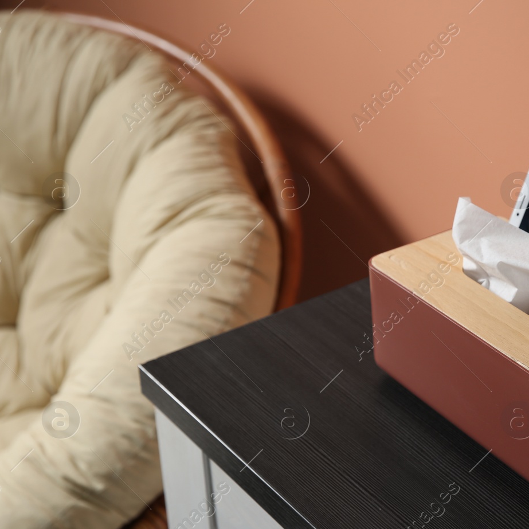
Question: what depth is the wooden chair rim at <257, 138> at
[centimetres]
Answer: 136.9

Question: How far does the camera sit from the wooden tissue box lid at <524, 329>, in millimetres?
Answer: 771

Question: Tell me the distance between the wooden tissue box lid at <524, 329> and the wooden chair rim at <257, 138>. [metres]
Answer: 0.695

